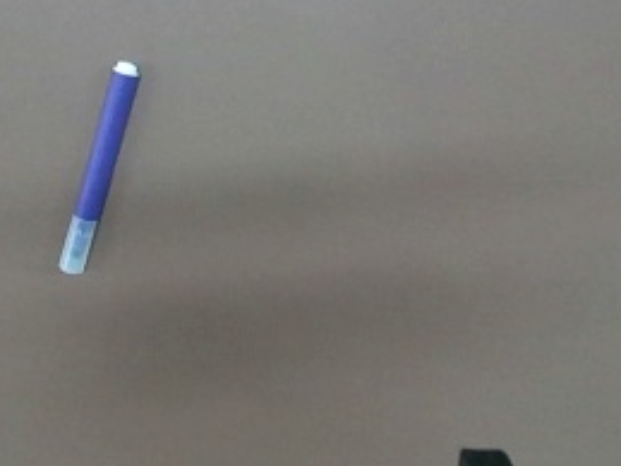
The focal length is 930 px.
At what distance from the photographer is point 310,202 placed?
1.867 feet

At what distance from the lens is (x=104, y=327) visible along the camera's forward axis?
581mm

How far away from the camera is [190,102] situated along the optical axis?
54.6cm

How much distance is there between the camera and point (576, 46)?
55.0 centimetres

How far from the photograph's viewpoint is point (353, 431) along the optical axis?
1.997 ft

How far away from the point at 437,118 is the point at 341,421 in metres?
0.200

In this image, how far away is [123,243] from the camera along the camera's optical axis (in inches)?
22.39

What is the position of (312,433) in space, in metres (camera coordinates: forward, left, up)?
(0.608, 0.000, -0.125)

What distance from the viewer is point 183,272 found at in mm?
576

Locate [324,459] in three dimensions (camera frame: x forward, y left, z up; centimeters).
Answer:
(61.3, -0.8, -14.2)

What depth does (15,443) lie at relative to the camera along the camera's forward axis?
59.8cm

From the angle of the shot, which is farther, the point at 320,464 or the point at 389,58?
the point at 320,464

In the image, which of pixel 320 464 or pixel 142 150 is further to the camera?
pixel 320 464

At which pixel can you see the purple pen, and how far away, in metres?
(101, 169), 0.546 metres

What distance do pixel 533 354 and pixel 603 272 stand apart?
0.218ft

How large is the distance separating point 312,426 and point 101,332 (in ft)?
0.477

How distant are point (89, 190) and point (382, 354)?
207 millimetres
